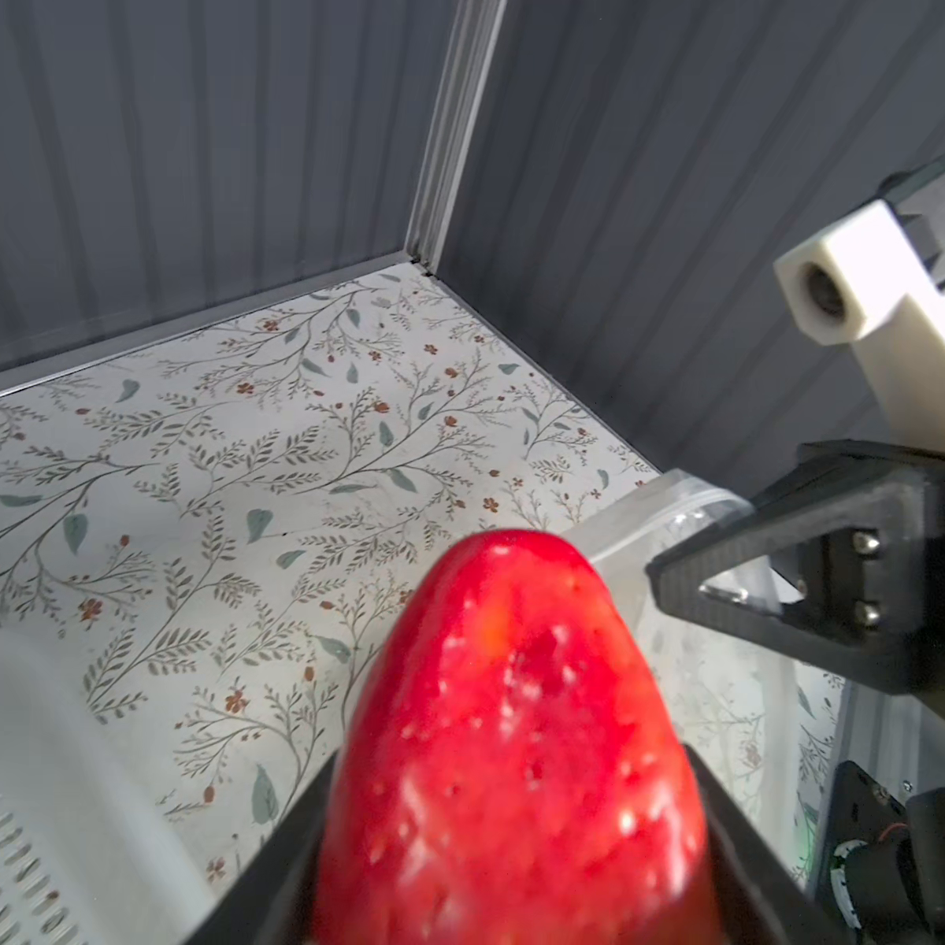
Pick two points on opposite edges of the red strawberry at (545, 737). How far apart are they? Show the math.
Real size ≈ 4.5 cm
Edge pixels: (347, 737), (676, 737)
Size in the image = 676 − 347 = 329 px
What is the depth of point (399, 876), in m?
0.06
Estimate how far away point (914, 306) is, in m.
0.15
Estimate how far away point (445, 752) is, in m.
0.07
